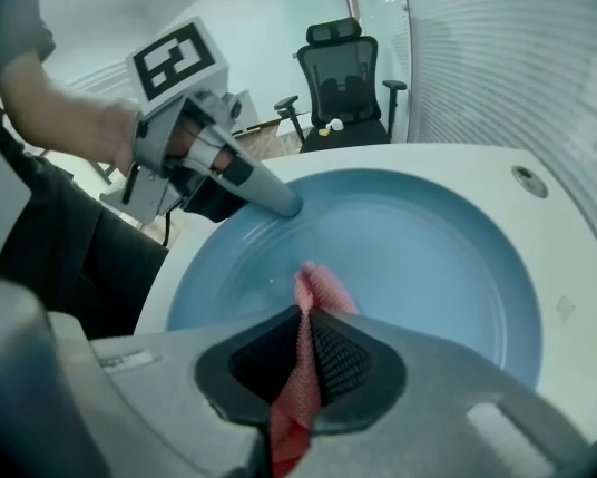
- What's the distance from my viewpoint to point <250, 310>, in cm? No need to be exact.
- 14 cm.
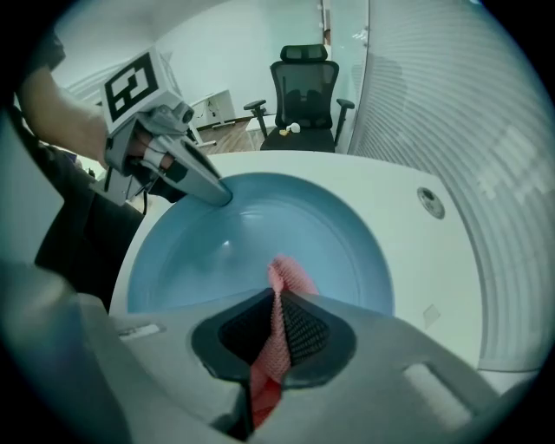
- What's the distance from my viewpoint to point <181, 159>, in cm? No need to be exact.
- 10 cm.
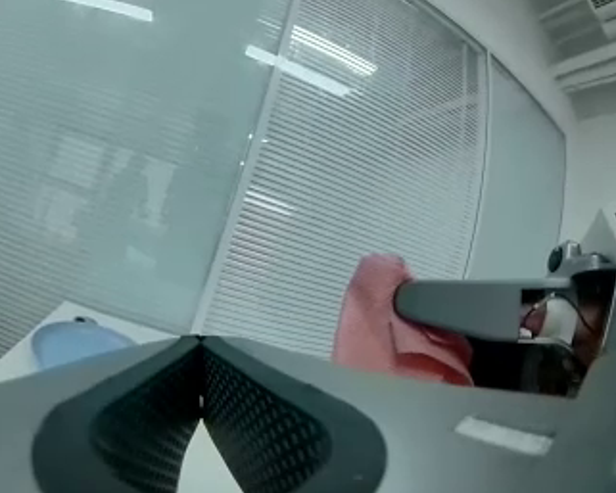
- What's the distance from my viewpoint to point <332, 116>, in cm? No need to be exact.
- 101 cm.
